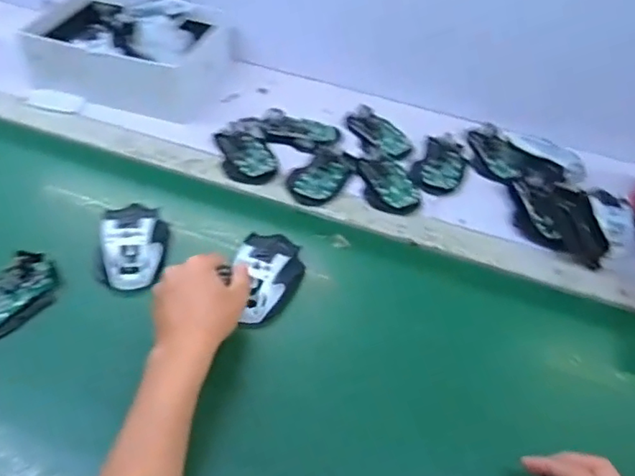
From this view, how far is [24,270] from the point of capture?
0.58m

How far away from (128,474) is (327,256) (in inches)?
12.51

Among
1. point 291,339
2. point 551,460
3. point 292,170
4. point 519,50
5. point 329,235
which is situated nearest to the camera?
point 551,460

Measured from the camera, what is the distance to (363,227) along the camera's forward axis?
668 millimetres

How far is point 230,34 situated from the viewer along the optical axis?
90.7cm

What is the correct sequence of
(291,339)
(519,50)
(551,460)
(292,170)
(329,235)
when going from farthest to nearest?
(519,50) > (292,170) > (329,235) > (291,339) > (551,460)

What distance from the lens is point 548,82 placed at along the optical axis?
3.555 feet

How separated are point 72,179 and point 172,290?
0.27 meters

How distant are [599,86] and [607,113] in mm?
56

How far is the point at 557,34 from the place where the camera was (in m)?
1.02

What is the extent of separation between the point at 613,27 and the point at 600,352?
25.28 inches

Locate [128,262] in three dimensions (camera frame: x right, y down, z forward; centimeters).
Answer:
(-19.7, 2.5, 58.5)

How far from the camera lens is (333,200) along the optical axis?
709 mm

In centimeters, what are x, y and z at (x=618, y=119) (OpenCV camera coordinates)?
(56.8, -22.3, 105.6)

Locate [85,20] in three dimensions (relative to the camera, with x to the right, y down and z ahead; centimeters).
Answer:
(-35.8, -33.5, 86.4)

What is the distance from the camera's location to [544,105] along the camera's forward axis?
1.11m

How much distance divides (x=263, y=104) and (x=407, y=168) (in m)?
0.26

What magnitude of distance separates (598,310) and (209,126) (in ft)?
1.76

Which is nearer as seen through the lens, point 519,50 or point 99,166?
point 99,166

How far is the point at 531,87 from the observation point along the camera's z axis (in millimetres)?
1105

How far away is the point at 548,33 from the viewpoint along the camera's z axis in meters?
1.02

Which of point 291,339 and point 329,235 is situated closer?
point 291,339
